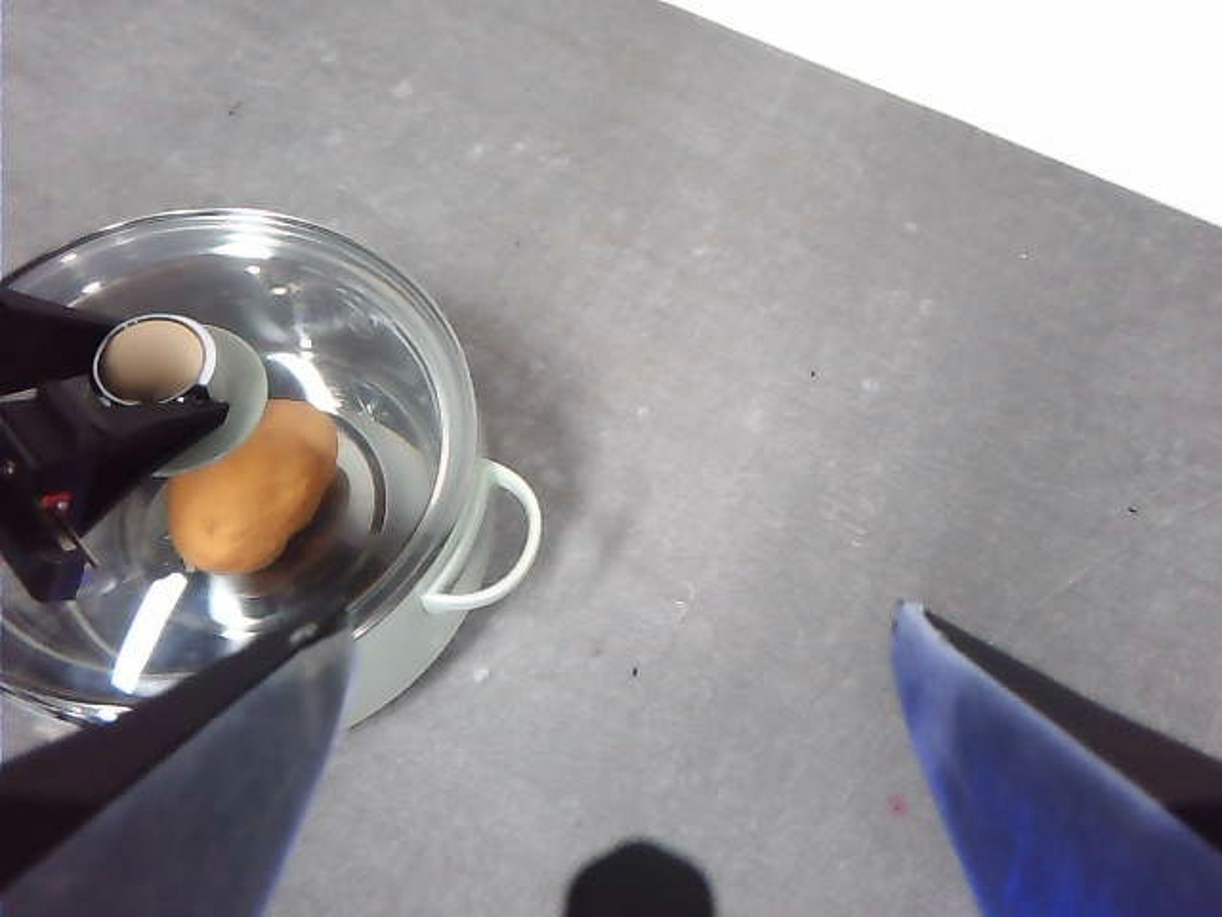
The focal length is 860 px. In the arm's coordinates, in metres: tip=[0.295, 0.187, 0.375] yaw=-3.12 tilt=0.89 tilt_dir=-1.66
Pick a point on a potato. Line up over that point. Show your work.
Potato: pixel (239, 507)
Spot straight below the gripper: (521, 841)
Gap right in the picture ~ -0.142 m
Gap up in the picture ~ 0.130 m
Picture right, in the arm's axes = (cos(yaw), sin(yaw)) = (cos(-3.12), sin(-3.12)) = (-1.000, -0.022)
Picture up, in the arm's axes = (-sin(yaw), cos(yaw)) = (0.022, -1.000)
Move = gap right * picture right + gap up * picture up = -0.142 * (-1.000, -0.022) + 0.130 * (0.022, -1.000) = (0.145, -0.127) m
New position = tip + move = (0.295, 0.187) + (0.145, -0.127) = (0.440, 0.060) m
Distance to move = sqrt(0.145**2 + (-0.127)**2) = 0.193 m
Already lined up (within 0.02 m)? 0.193 >= 0.02, so no
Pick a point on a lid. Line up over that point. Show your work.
Lid: pixel (346, 335)
Spot straight below the gripper: (521, 841)
Gap right in the picture ~ -0.109 m
Gap up in the picture ~ 0.225 m
Picture right, in the arm's axes = (cos(yaw), sin(yaw)) = (cos(-3.12), sin(-3.12)) = (-1.000, -0.022)
Picture up, in the arm's axes = (-sin(yaw), cos(yaw)) = (0.022, -1.000)
Move = gap right * picture right + gap up * picture up = -0.109 * (-1.000, -0.022) + 0.225 * (0.022, -1.000) = (0.114, -0.223) m
New position = tip + move = (0.295, 0.187) + (0.114, -0.223) = (0.409, -0.036) m
Distance to move = sqrt(0.114**2 + (-0.223)**2) = 0.250 m
Already lined up (within 0.02 m)? 0.250 >= 0.02, so no
